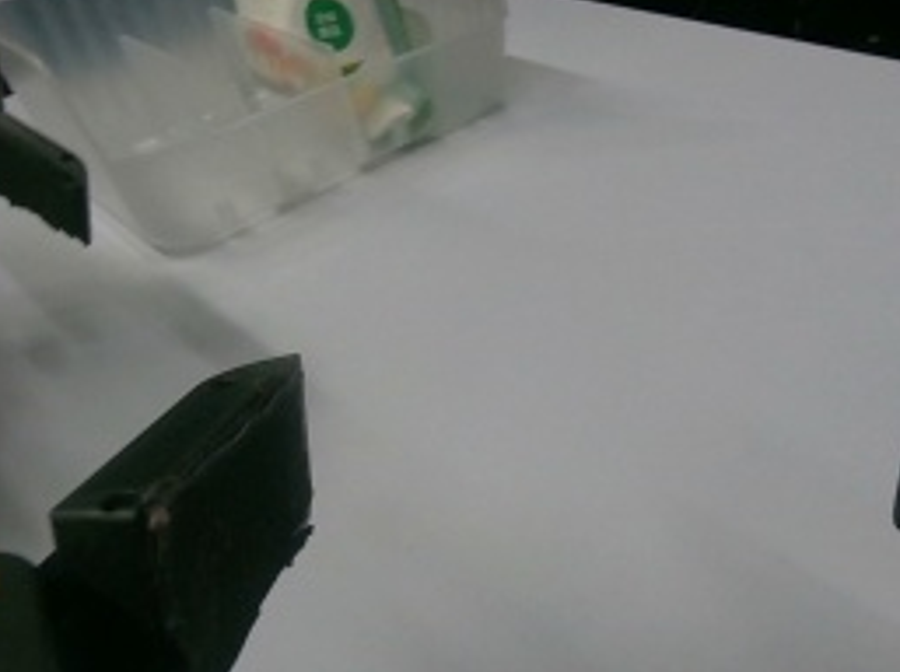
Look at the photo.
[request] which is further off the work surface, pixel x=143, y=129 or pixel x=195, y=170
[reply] pixel x=195, y=170
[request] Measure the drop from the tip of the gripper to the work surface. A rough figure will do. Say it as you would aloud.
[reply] ten centimetres
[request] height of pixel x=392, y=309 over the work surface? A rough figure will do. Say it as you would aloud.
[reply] zero centimetres
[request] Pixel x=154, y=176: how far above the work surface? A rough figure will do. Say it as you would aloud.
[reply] four centimetres
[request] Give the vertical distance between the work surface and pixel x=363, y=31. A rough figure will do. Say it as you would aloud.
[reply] six centimetres
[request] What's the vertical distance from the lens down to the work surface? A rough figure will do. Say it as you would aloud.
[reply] eighteen centimetres
